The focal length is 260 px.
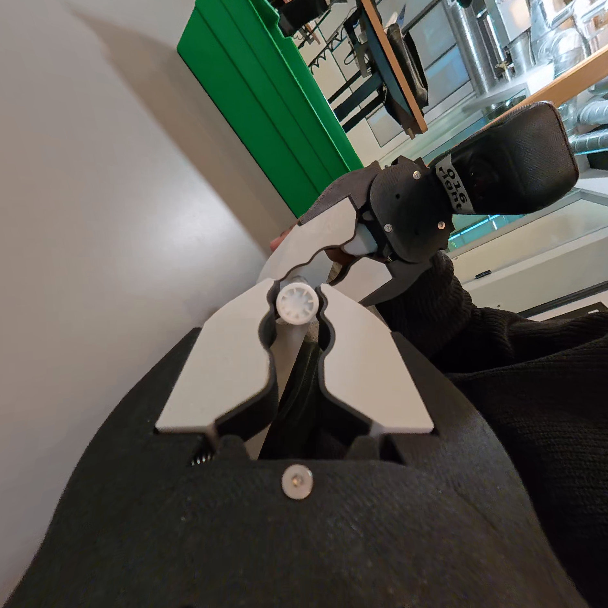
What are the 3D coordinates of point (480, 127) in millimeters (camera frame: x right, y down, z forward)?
(2974, -2970, 4420)

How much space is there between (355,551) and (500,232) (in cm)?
450.0

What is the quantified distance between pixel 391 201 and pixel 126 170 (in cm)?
19.1

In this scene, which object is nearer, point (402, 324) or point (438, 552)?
point (438, 552)

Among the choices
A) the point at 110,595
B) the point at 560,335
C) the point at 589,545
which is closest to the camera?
the point at 110,595

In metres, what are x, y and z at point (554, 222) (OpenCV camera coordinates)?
(2.950, -0.963, 3.099)

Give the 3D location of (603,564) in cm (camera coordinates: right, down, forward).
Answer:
(18.6, 16.2, 16.3)

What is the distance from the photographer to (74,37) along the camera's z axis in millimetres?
198

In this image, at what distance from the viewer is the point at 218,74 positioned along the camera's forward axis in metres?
0.319

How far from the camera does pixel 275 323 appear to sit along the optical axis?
0.104 meters

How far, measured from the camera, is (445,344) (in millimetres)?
351

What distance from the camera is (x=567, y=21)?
2.854 m

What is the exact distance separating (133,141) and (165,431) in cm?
23.3

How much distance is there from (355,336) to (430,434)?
3.7 centimetres

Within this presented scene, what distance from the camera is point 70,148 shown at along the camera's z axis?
159mm

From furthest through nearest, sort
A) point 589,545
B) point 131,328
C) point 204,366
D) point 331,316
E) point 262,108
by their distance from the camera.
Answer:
point 262,108 → point 589,545 → point 131,328 → point 331,316 → point 204,366

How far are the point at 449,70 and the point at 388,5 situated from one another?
1.565 meters

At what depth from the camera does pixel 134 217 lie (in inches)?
6.91

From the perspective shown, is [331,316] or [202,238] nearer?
[331,316]

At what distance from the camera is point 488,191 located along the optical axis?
13.7cm

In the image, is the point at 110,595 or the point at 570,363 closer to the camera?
the point at 110,595

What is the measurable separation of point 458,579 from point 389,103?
250.7cm

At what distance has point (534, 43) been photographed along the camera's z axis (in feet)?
10.318
